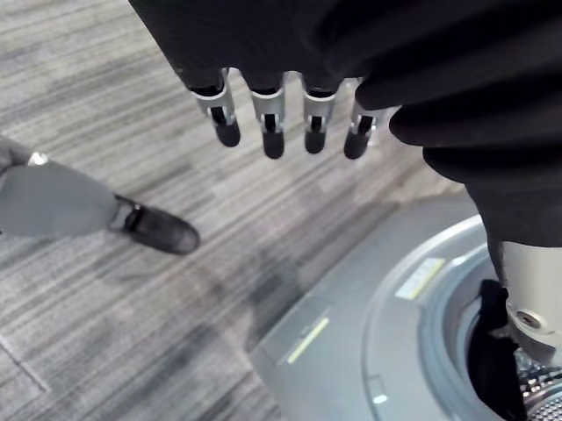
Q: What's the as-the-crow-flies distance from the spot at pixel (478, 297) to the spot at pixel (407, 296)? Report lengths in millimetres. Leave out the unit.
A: 94
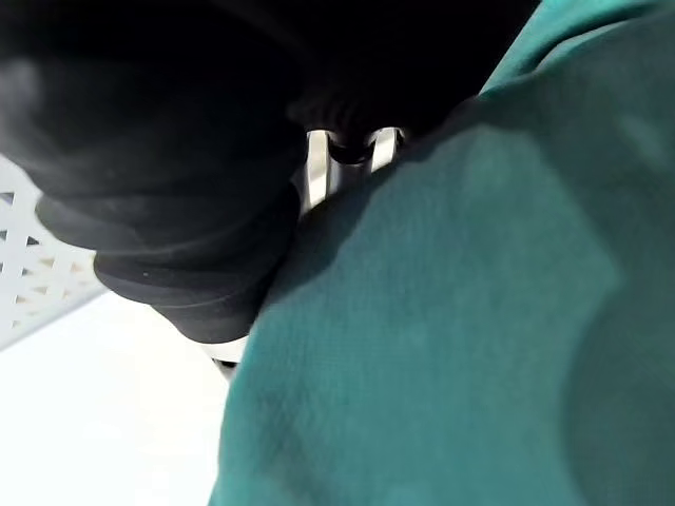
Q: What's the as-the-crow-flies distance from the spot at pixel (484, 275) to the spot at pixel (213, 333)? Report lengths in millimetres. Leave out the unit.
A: 62
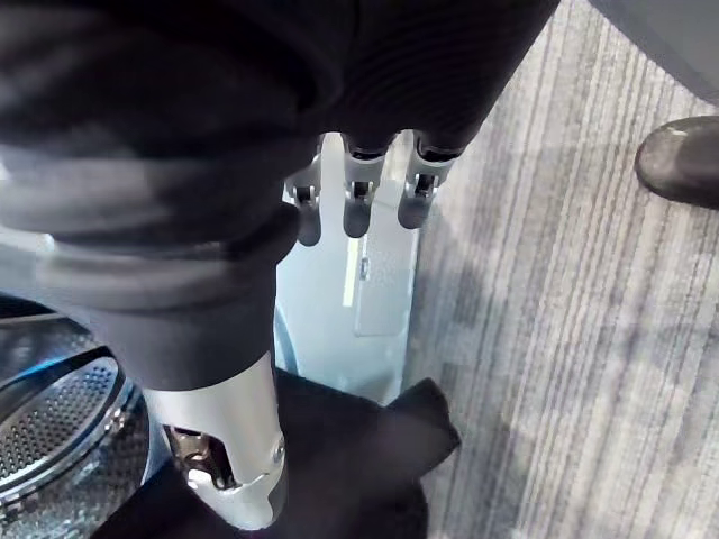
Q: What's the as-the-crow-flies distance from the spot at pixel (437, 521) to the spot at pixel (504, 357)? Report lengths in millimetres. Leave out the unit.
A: 254
